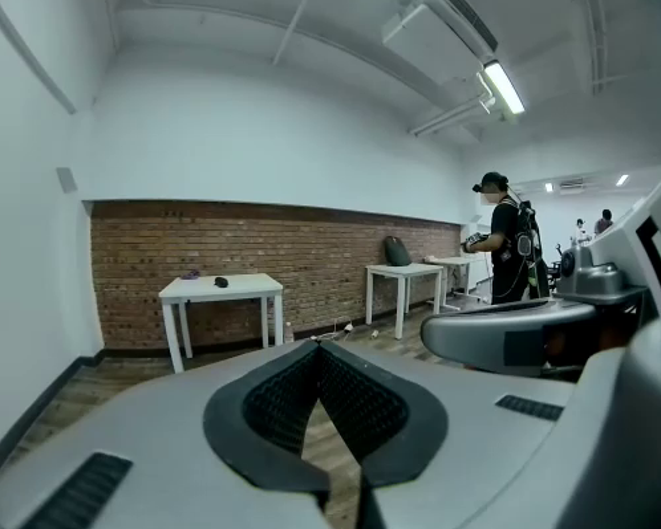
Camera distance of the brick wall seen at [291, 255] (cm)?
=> roughly 202.0 cm
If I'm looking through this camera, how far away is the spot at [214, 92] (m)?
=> roughly 1.288 m
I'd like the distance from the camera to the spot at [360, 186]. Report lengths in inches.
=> roughly 87.9 in
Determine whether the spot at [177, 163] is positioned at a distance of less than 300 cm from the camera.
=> yes
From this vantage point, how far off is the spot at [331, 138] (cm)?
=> roughly 197.9 cm
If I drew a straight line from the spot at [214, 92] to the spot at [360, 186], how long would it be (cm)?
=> roughly 184.4 cm
